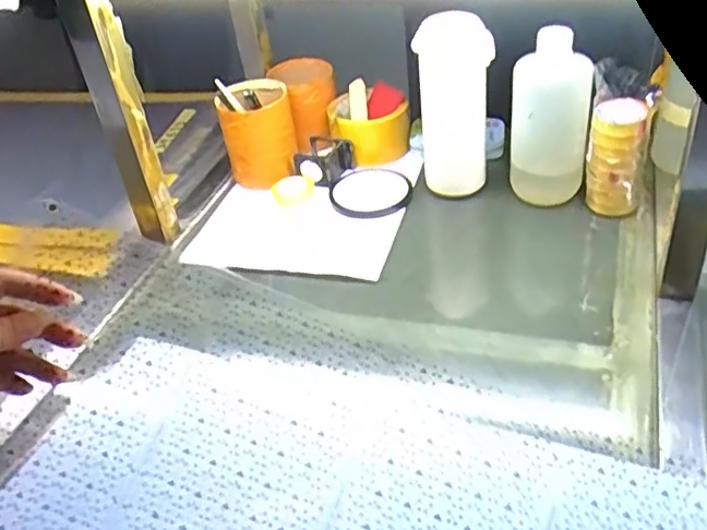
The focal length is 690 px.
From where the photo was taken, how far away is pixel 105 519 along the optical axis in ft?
1.380

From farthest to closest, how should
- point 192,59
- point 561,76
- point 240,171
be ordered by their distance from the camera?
point 192,59, point 240,171, point 561,76

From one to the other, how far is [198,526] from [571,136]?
1.604 feet

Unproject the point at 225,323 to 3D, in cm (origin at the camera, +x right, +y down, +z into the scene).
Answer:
(-8.6, 3.9, 46.1)

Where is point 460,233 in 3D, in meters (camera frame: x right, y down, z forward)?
(0.116, -0.034, 0.740)

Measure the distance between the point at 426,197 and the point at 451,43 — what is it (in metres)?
0.170

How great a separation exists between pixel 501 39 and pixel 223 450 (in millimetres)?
467

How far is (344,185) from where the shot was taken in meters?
0.781

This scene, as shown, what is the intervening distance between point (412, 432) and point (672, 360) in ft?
0.768

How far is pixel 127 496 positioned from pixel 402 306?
0.984 feet

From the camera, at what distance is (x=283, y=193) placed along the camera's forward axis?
2.539 feet

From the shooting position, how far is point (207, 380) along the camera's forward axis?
451mm

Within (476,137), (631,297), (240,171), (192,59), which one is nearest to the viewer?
(631,297)

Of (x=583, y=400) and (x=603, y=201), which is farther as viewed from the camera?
(x=603, y=201)

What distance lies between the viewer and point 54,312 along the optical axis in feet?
1.491

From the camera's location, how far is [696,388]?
506mm

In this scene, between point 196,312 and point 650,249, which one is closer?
point 196,312

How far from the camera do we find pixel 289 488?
0.425m

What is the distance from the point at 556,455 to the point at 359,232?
0.422 meters

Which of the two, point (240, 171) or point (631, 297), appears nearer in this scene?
point (631, 297)

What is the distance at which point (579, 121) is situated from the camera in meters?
0.660

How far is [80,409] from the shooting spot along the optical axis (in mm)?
441

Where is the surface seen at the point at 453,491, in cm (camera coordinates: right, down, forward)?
(6.1, 13.8, 41.8)
